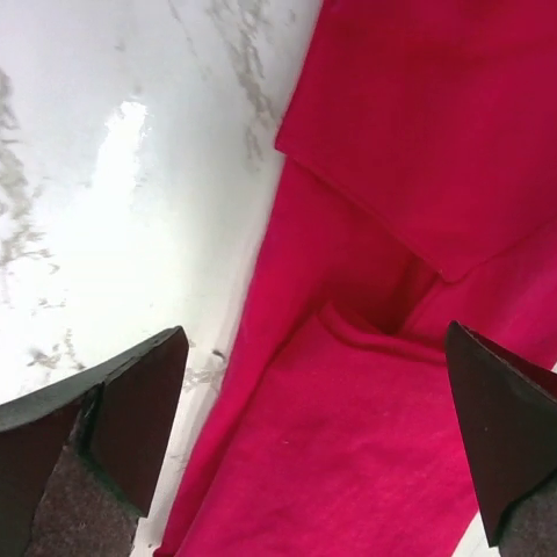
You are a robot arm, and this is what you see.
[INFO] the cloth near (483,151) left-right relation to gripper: right
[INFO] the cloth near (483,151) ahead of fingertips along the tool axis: 6.8 cm
